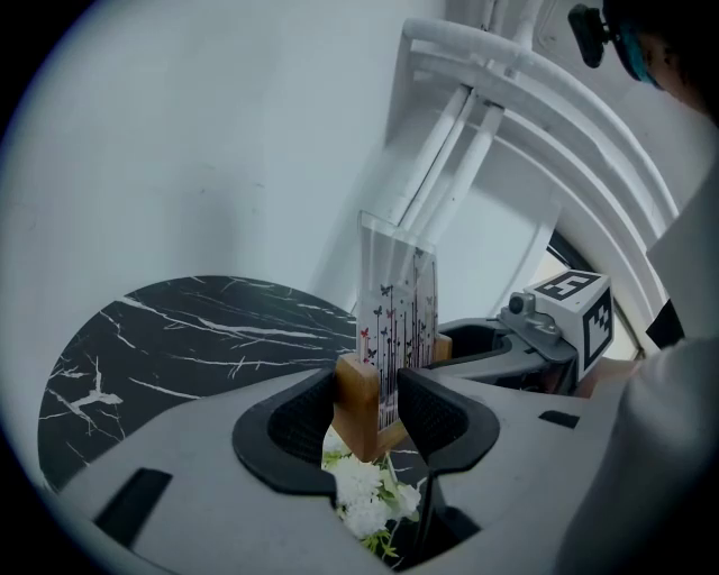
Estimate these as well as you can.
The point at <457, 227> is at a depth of 80.9 cm.
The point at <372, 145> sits 73.8 cm from the camera.
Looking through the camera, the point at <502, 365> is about 9.3 cm away.
